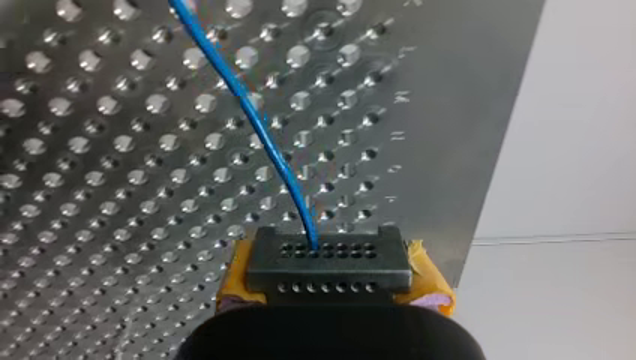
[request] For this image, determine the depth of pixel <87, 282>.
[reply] Roughly 27.1 cm.
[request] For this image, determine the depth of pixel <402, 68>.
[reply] Roughly 18.2 cm.
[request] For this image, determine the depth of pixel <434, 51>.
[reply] Roughly 17.8 cm.
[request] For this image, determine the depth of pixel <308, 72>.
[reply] Roughly 18.2 cm.
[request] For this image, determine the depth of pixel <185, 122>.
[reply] Roughly 19.6 cm.
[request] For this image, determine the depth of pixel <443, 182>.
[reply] Roughly 22.4 cm.
